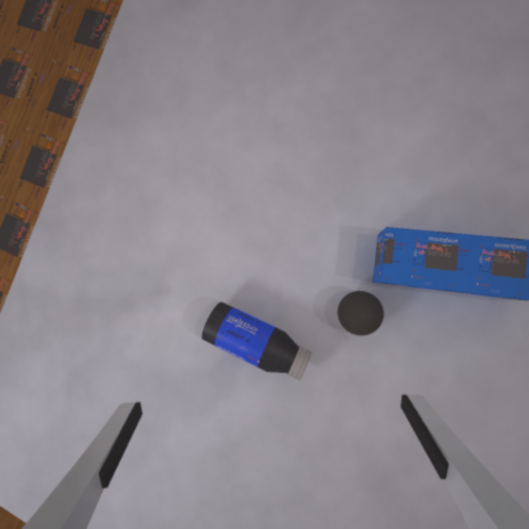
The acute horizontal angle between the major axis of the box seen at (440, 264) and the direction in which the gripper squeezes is 9 deg.
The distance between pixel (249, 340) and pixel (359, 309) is 0.105 m.
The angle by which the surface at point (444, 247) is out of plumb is 90 deg.
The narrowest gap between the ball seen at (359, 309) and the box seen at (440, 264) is 0.011 m.
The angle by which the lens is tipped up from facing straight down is 10 deg.
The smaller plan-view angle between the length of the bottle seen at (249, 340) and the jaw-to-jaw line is 26 deg.
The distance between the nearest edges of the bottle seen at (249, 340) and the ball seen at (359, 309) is 0.039 m.
